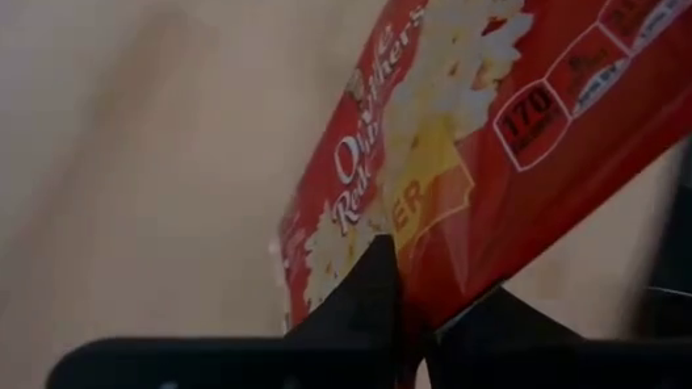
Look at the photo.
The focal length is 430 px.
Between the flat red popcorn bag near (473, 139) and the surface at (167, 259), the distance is 178mm.
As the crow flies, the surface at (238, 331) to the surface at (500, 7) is 189mm.
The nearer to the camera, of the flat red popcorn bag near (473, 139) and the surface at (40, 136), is the flat red popcorn bag near (473, 139).
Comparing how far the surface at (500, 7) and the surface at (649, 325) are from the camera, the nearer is the surface at (500, 7).
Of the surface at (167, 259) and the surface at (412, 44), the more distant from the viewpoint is the surface at (167, 259).
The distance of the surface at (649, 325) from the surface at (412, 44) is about 258mm.
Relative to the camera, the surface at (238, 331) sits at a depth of 215mm.
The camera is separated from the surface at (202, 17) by 228mm.
